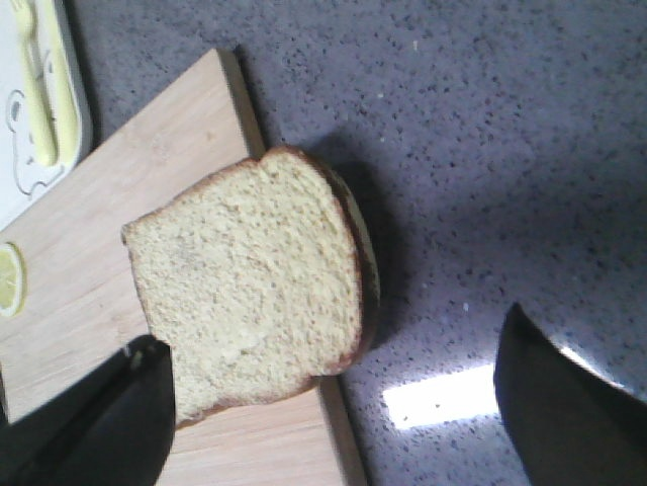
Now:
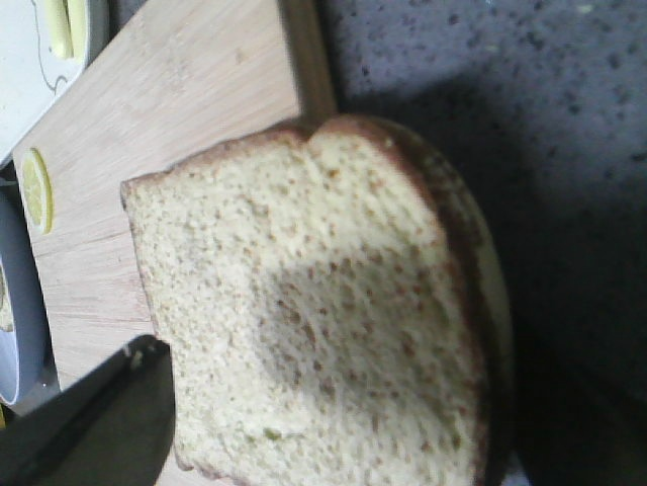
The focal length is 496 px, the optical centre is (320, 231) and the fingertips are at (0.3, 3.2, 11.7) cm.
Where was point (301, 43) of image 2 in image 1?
[248, 125]
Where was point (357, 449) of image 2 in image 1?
[300, 322]
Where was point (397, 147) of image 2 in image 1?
[305, 154]
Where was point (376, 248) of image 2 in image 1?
[300, 205]
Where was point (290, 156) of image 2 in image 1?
[250, 172]
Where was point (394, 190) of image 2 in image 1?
[305, 174]
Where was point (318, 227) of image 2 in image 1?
[269, 205]
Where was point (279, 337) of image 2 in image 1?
[248, 279]
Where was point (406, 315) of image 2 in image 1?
[318, 234]
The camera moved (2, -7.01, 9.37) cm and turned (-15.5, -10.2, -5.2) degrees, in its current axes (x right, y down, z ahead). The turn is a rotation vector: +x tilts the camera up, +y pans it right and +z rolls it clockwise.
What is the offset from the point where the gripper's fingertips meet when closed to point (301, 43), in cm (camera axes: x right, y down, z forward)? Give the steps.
In image 1: (248, 125)
Lens distortion: small
Corrected for the turn = (248, 125) rotated by (15.5, 10.2, 5.2) degrees = (352, -29)
Shift in y = -29 − 43 = -72 px
Pixels from centre = -29 − 231 = -260 px
Depth = (focal length × move down − pixels from centre × move ahead) / shift = (496 × (-7.01) − (-260) × 9.37) / (-72) = (-3476.96 − (-2436.2)) / (-72) = -1040.76 / (-72) = 14.5 cm
Right of the camera = (x − centre x) × depth / focal length = (301 − 320) × 14.5 / 496 = -0.6 cm
Down from the camera = (y − centre y) × depth / focal length = (43 − 231) × 14.5 / 496 = -5.5 cm
Offset = (right, down, depth) − fingertips = (-0.6, -5.5, 14.5) − (0.3, 3.2, 11.7) = (-0.9, -8.7, 2.8) cm
Is that point where the fingertips would close? no
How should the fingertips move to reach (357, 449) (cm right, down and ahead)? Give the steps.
In image 1: (300, 322)
Lens distortion: small
Corrected for the turn = (300, 322) rotated by (15.5, 10.2, 5.2) degrees = (387, 189)
Shift in y = 189 − 449 = -260 px
Pixels from centre = 189 − 231 = -42 px
Depth = (focal length × move down − pixels from centre × move ahead) / shift = (496 × (-7.01) − (-42) × 9.37) / (-260) = (-3476.96 − (-393.54)) / (-260) = -3083.42 / (-260) = 11.9 cm
Right of the camera = (x − centre x) × depth / focal length = (357 − 320) × 11.9 / 496 = 0.9 cm
Down from the camera = (y − centre y) × depth / focal length = (449 − 231) × 11.9 / 496 = 5.2 cm
Offset = (right, down, depth) − fingertips = (0.9, 5.2, 11.9) − (0.3, 3.2, 11.7) = (0.6, 2.0, 0.2) cm
Is that point where the fingertips would close? no
